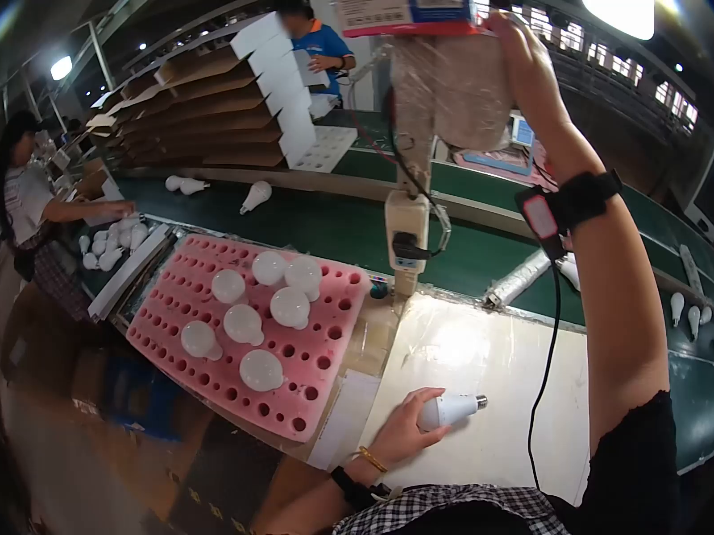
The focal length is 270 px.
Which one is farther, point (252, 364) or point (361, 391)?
point (361, 391)

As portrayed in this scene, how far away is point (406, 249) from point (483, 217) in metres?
0.401

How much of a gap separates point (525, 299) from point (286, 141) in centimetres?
80.0

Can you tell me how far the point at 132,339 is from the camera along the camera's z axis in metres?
0.484

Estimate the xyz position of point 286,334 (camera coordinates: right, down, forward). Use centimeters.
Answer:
(-13.2, 12.6, 49.7)

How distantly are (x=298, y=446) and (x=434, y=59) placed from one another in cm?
57.1

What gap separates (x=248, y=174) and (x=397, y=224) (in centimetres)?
68.4

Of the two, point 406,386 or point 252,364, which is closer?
point 252,364

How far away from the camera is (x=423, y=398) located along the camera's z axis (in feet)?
1.219

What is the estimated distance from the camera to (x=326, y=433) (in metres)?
0.413

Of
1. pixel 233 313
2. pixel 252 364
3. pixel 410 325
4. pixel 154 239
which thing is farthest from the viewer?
pixel 154 239

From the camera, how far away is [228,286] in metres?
0.475

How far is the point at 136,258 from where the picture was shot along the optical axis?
687 mm

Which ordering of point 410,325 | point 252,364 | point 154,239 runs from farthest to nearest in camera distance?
point 154,239 > point 410,325 > point 252,364

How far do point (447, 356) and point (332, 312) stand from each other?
0.784 ft

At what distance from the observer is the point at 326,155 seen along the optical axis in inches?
34.31

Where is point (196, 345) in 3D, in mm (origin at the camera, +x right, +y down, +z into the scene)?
(-278, 137, 404)

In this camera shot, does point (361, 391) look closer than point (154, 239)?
Yes

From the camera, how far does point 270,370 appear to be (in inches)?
15.15

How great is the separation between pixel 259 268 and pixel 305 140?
1.897 ft

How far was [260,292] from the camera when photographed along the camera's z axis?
21.66 inches

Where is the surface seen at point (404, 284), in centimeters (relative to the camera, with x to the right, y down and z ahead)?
(9.2, 3.2, 51.8)

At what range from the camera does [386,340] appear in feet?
1.676
